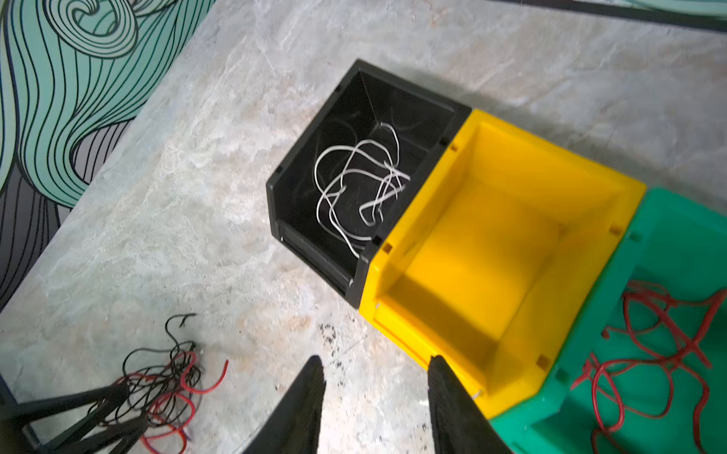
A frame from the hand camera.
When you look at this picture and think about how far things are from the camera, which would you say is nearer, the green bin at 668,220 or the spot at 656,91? green bin at 668,220
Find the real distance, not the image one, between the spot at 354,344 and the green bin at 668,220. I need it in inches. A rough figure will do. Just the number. 10
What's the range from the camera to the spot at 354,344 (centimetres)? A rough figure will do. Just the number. 25
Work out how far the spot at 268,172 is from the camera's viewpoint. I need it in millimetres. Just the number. 332
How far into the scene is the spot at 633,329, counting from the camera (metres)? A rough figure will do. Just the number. 0.20
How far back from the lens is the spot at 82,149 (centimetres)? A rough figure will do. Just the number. 43
